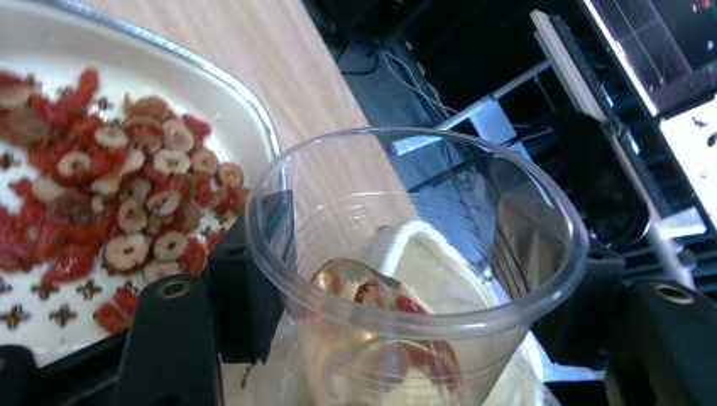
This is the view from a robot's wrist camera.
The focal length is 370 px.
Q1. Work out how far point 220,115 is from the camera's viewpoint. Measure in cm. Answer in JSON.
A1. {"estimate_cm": 19.3}

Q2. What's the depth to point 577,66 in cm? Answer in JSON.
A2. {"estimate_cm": 124.8}

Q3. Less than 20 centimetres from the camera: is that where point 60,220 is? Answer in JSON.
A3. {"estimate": true}

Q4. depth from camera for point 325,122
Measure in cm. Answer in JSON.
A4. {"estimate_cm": 43.0}

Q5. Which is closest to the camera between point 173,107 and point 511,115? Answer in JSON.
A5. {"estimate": "point 173,107"}

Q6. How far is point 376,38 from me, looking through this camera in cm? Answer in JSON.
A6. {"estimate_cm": 173.2}

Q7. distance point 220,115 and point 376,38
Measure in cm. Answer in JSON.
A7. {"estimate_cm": 171.1}

